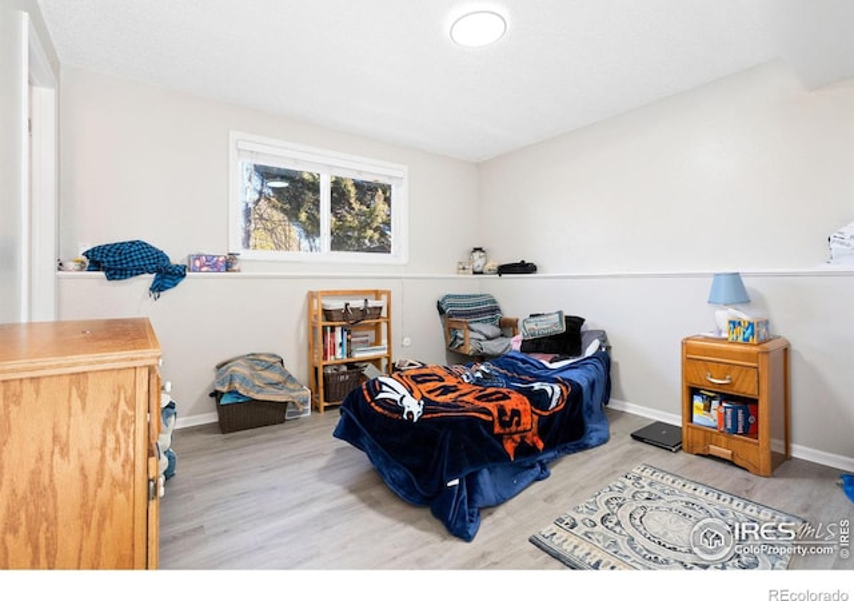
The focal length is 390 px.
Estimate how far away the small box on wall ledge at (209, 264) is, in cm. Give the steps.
Edges: (186, 263), (227, 263)
Actual size ~ 31.4 cm
Size in the image = 227 - 186 = 41 px
Distance from the camera = focal length * actual size / size in the image = 390 * 31.4 / 41 = 298.7 cm
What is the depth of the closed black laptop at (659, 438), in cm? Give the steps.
Edges: (631, 433), (682, 447)
Actual size ~ 36.3 cm
Size in the image = sqrt((682 - 631)**2 + (447 - 433)**2) = 53 px
Distance from the camera = focal length * actual size / size in the image = 390 * 36.3 / 53 = 267.1 cm
